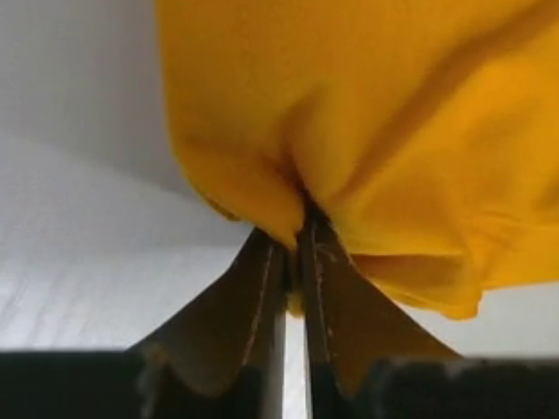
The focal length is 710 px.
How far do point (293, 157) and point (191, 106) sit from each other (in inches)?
0.91

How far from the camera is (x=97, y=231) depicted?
13.5 centimetres

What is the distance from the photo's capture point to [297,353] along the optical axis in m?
0.167

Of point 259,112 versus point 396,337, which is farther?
point 259,112

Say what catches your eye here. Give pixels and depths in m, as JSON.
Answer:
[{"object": "yellow t-shirt", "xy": [477, 27], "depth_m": 0.138}]

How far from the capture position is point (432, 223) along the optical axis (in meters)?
0.154

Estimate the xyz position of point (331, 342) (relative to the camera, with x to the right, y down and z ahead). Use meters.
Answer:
(0.006, 0.015, 0.082)

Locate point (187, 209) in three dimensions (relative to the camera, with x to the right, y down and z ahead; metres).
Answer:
(-0.018, 0.000, 0.138)

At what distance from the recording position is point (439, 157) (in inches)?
5.80

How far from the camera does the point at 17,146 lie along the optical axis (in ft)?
0.398

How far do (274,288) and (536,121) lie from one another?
3.13 inches

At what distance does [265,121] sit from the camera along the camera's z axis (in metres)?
0.135

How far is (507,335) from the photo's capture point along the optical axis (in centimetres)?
18.8

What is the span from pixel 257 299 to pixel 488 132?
0.075m

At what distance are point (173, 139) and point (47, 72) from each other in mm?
26

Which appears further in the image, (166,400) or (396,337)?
(396,337)

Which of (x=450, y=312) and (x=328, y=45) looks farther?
(x=450, y=312)

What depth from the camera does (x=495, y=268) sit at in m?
0.169
